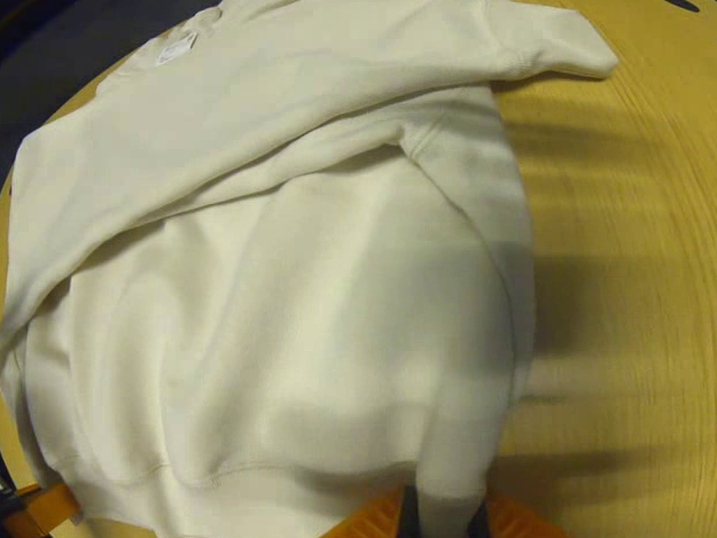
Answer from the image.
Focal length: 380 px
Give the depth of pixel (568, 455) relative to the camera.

It's roughly 10.3 cm from the lens.

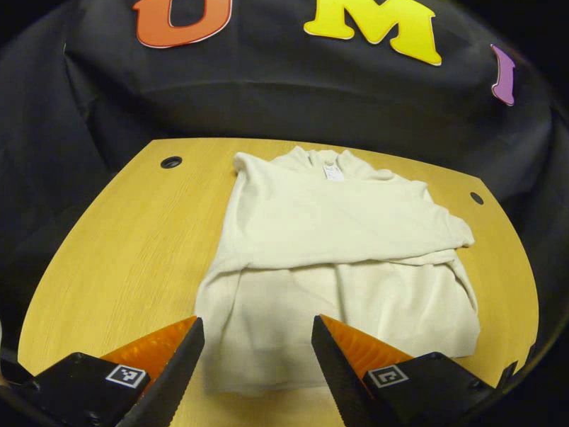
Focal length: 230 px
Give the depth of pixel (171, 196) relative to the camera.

It's roughly 36.4 cm from the lens.

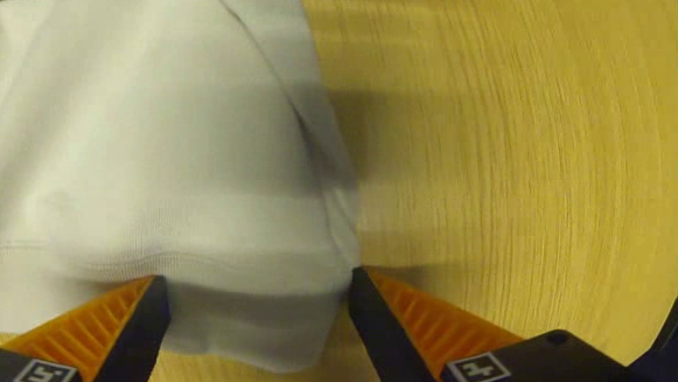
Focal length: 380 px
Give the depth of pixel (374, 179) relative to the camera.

It's roughly 14.9 cm from the lens.

